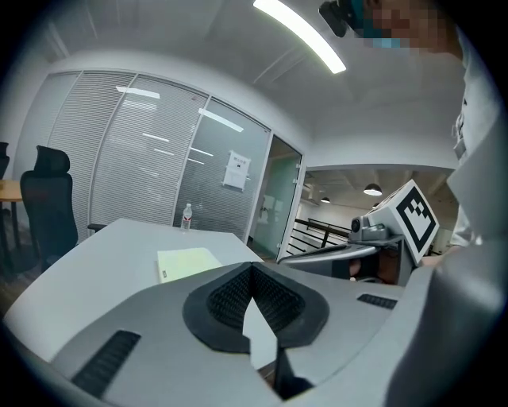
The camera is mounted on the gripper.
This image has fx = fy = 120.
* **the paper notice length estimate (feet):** 1.5
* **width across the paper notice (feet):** 1.0
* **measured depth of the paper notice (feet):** 5.2
